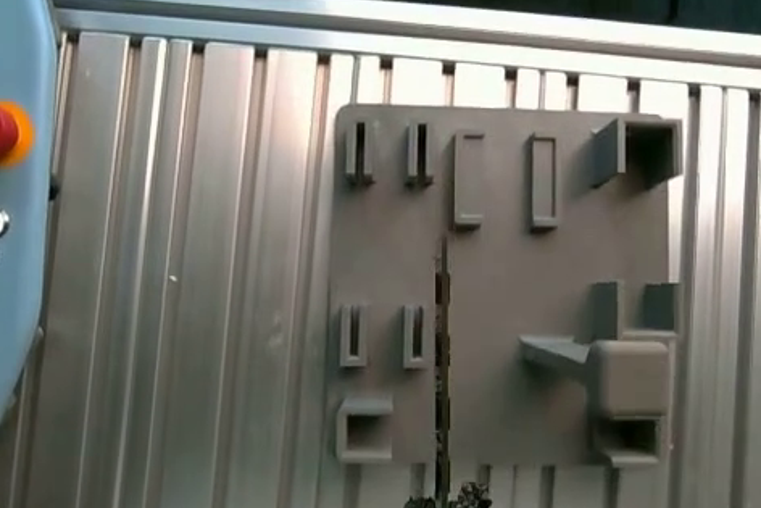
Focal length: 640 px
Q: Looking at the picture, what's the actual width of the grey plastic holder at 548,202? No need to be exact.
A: 20 centimetres
